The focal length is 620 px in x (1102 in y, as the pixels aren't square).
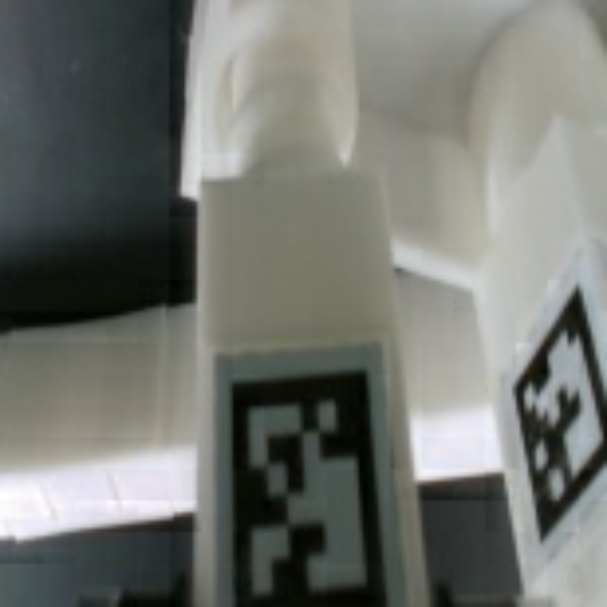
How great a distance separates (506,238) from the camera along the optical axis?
0.142 meters

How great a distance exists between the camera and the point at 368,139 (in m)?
0.157

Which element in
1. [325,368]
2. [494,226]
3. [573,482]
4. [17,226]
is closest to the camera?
[325,368]

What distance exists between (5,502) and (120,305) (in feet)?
0.153

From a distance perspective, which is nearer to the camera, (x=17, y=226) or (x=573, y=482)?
(x=573, y=482)

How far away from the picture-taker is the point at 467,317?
0.184 metres

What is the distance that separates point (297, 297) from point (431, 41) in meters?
0.085

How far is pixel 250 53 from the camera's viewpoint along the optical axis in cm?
11.4

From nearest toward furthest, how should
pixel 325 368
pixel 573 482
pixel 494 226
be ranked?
pixel 325 368
pixel 573 482
pixel 494 226

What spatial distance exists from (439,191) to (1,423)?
132 millimetres

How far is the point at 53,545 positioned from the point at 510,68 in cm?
21.2

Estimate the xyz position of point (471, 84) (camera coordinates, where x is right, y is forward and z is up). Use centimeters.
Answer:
(4.2, 16.0, 3.1)

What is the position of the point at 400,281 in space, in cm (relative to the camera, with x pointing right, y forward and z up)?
(2.9, 19.0, 0.4)

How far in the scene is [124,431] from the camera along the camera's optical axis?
179 mm

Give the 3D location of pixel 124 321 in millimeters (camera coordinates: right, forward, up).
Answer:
(-57, 195, -3)

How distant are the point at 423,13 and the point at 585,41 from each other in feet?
0.116

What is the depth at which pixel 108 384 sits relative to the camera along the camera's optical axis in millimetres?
186

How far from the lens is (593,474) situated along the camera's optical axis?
0.110m

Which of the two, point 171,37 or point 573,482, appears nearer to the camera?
point 573,482

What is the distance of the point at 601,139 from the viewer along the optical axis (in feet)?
0.424

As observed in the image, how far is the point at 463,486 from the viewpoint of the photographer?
0.253 meters

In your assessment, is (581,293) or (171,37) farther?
(171,37)

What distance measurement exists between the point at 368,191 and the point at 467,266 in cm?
6.5
